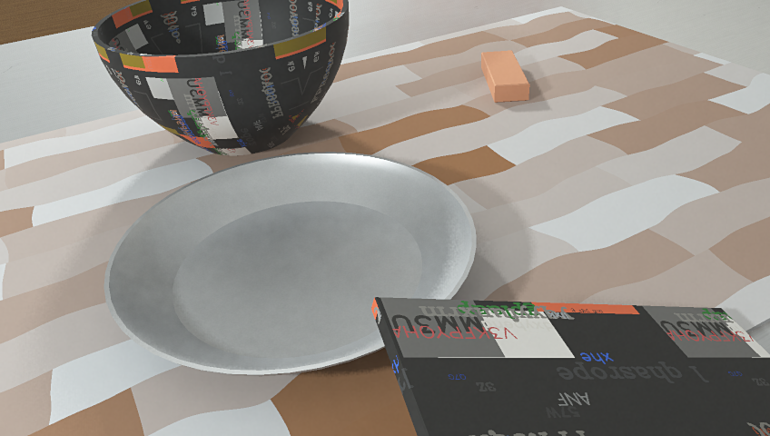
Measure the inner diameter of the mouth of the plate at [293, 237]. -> 6.7 in.
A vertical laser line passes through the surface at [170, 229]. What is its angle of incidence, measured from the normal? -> 35 degrees.
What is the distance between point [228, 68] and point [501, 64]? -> 9.2 in.
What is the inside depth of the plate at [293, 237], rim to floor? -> 0.7 in.
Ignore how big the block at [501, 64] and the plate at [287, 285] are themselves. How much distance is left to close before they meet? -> 5.4 in.
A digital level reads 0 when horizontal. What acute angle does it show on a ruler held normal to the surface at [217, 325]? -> 90 degrees.
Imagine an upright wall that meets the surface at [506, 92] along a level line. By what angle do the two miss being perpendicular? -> 90 degrees.
